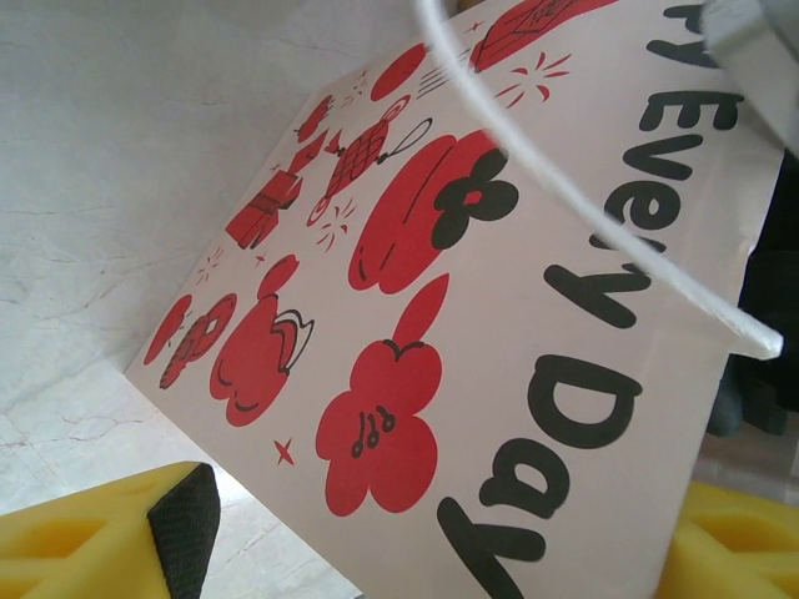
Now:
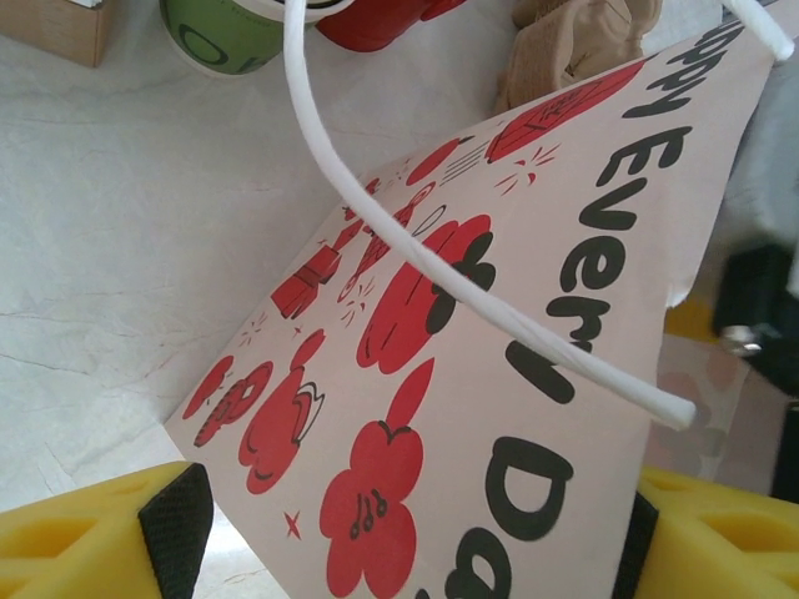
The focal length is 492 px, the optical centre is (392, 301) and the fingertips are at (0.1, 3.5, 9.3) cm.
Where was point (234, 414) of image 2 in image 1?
[198, 351]
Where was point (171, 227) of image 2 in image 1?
[107, 141]
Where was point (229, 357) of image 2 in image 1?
[186, 296]
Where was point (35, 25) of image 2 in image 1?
out of view
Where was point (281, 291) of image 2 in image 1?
[235, 222]
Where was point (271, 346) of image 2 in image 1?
[232, 278]
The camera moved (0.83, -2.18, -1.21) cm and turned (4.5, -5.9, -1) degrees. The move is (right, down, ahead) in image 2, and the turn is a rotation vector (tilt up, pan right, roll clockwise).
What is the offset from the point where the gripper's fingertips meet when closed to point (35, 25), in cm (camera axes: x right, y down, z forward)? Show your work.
In image 1: out of view, so can't triangulate
Depth by eye ~ 22.4 cm
Right of the camera ~ -16.4 cm
Down from the camera ~ -12.7 cm
From the fingertips = (right, down, depth) - fingertips = (-16.4, -12.7, 22.4) - (0.1, 3.5, 9.3) = (-16.5, -16.2, 13.1) cm
Between the fingers? no
